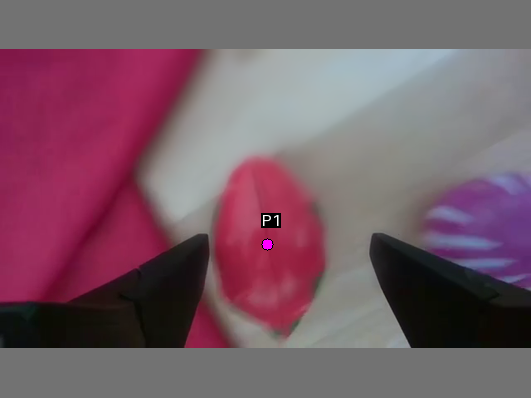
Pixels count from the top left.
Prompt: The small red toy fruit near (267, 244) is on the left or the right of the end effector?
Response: To center on the small red toy fruit near (267, 244), the arm must translate left.

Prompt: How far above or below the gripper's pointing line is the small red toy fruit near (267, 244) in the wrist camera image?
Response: In the eye-in-hand camera, the up/down gap between the gripper's aim and the small red toy fruit near (267, 244) is 0.6 cm up.

